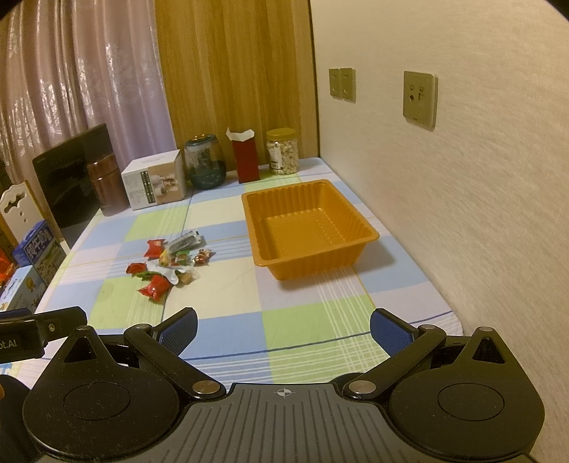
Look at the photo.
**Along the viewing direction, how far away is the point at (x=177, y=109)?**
Roughly 74.9 cm from the viewpoint.

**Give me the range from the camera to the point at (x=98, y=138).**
I'd say 91.3 cm.

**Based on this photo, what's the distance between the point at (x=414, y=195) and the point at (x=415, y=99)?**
They're about 17.0 cm apart.

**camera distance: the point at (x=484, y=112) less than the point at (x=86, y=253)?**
yes

